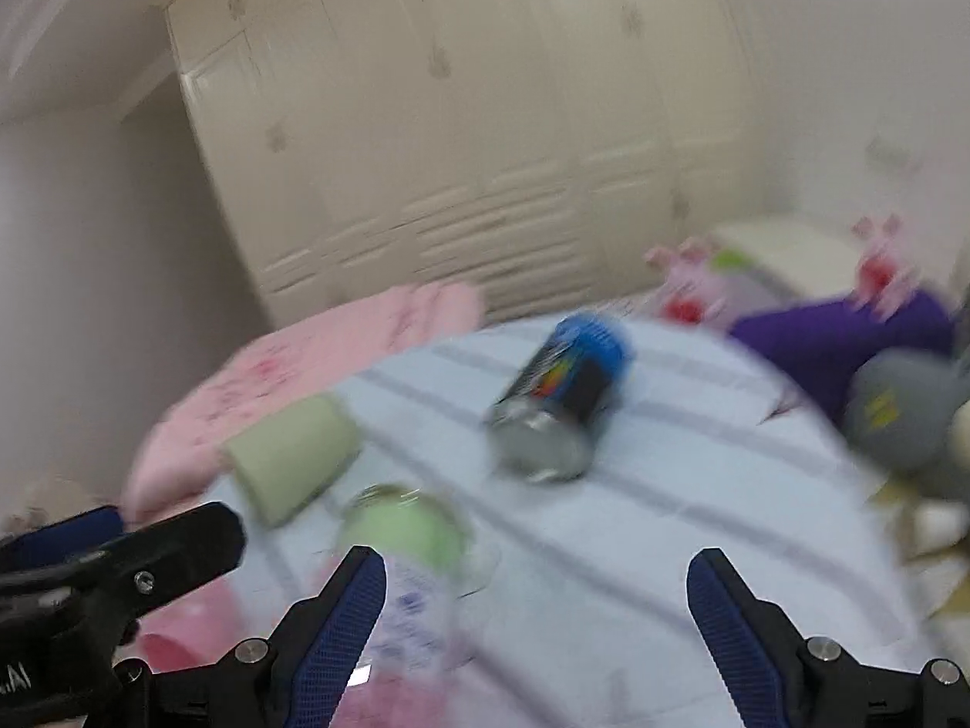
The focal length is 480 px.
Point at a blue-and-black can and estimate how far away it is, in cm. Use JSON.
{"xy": [544, 426], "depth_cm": 26.7}
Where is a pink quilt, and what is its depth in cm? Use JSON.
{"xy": [301, 360], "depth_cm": 121.4}
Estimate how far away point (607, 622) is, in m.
0.202
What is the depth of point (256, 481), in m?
0.303
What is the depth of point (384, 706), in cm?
14.1
